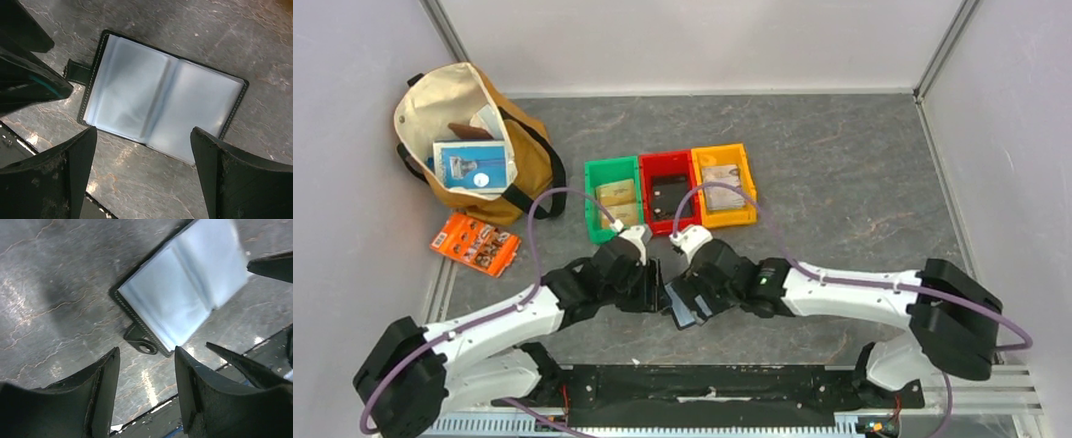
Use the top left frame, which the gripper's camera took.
Would a 30 millimetres advance of the TCP along its approach vector fall short of the card holder at pixel (160, 96)?
Answer:
Yes.
Relative to the hand, does the card holder at pixel (160, 96) fall on the left or right?
Answer:
right
